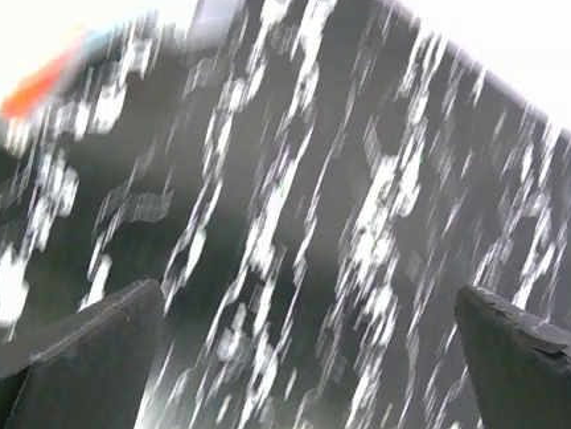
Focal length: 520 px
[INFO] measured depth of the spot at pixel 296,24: 0.49 m.
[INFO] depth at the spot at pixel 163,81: 0.42 m.
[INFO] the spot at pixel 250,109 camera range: 0.45 m.
